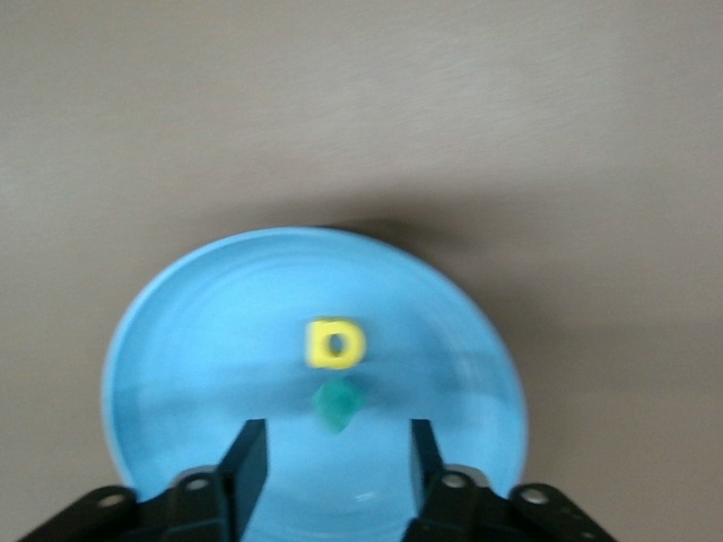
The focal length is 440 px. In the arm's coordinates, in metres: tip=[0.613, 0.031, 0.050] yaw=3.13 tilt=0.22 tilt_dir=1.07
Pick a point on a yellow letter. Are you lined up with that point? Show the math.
Yellow letter: at (322, 330)
Spot straight below the gripper: (354, 373)
Offset right in the image ≈ -0.013 m
Offset up in the image ≈ 0.025 m
Image right, in the arm's axes = (cos(yaw), sin(yaw)) = (cos(3.13), sin(3.13)) = (-1.000, 0.012)
Image up, in the arm's axes = (-sin(yaw), cos(yaw)) = (-0.012, -1.000)
Move = offset right × image right + offset up × image up = -0.013 × (-1.000, 0.012) + 0.025 × (-0.012, -1.000) = (0.013, -0.025) m
Goal = tip + move = (0.613, 0.031) + (0.013, -0.025) = (0.626, 0.006) m
Distance to move = √(0.013² + (-0.025)²) = 0.028 m
Lined up (within 0.02 m)? 0.028 ≥ 0.02, so no
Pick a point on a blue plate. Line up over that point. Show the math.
Blue plate: at (209, 343)
Spot straight below the gripper: (354, 373)
Offset right in the image ≈ -0.071 m
Offset up in the image ≈ 0.014 m
Image right, in the arm's axes = (cos(yaw), sin(yaw)) = (cos(3.13), sin(3.13)) = (-1.000, 0.012)
Image up, in the arm's axes = (-sin(yaw), cos(yaw)) = (-0.012, -1.000)
Move = offset right × image right + offset up × image up = -0.071 × (-1.000, 0.012) + 0.014 × (-0.012, -1.000) = (0.071, -0.015) m
Goal = tip + move = (0.613, 0.031) + (0.071, -0.015) = (0.684, 0.016) m
Distance to move = √(0.071² + (-0.015)²) = 0.073 m
Lined up already (within 0.02 m)? 0.073 ≥ 0.02, so no
